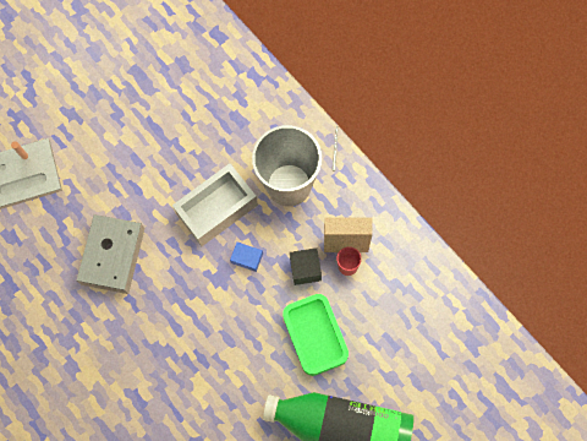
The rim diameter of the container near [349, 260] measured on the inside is 2.8 centimeters.
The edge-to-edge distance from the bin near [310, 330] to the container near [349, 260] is 3.8 centimeters.
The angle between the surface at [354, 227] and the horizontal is 1°.
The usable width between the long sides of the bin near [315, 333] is 4.6 centimeters.
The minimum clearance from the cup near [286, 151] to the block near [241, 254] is 6.6 centimeters.
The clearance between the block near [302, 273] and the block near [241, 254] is 3.4 centimeters.
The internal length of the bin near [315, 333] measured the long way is 7.8 centimeters.
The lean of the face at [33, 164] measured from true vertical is 89°.
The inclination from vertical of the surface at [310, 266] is 90°.
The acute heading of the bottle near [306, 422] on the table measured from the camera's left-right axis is 13°.
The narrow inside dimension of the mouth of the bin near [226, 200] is 4.0 centimeters.
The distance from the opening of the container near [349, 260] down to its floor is 3.0 centimeters.
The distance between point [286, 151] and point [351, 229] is 14.7 centimeters.
